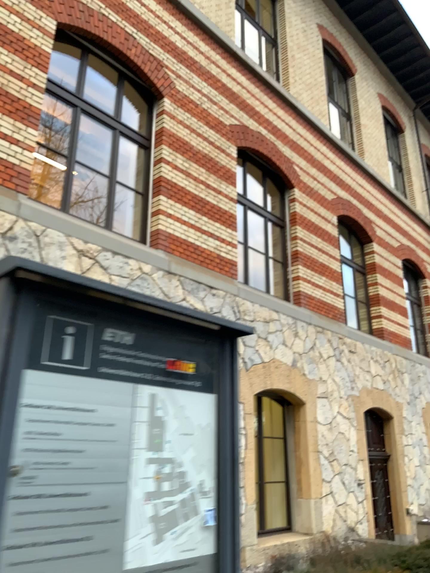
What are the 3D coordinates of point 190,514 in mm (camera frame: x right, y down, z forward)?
(-88, 865, 1770)

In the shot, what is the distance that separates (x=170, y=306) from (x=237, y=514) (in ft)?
2.83

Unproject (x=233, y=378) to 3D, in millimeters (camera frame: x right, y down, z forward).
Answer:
(81, 421, 2066)

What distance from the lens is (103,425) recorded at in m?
1.59

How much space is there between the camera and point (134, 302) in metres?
1.74

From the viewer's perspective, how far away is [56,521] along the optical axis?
4.57 feet

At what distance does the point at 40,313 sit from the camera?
150 centimetres

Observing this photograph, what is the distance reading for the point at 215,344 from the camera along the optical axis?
208cm

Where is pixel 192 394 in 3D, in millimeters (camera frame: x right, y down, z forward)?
(-86, 456, 1928)

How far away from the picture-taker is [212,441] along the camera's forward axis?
1.94 m

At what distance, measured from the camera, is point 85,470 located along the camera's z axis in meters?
1.50

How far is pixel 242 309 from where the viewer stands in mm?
2236

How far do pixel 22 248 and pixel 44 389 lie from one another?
3.42 m

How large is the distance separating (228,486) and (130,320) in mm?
771

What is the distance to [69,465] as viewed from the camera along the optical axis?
1467 mm
